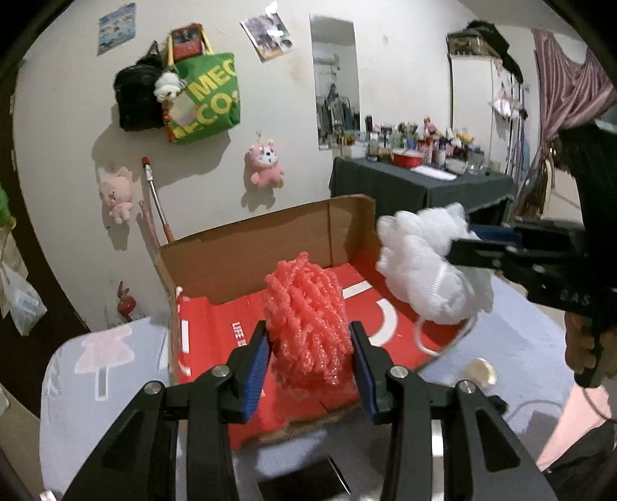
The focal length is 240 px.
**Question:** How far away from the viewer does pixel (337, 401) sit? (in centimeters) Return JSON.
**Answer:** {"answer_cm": 24.0}

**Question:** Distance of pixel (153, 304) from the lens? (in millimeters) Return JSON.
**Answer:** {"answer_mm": 1212}

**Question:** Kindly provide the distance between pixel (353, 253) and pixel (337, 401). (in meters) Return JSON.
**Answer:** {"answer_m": 0.291}

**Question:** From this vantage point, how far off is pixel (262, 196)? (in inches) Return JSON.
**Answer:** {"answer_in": 48.0}

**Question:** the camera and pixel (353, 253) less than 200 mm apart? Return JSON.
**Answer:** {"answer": false}

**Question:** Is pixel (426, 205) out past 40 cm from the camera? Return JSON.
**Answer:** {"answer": true}

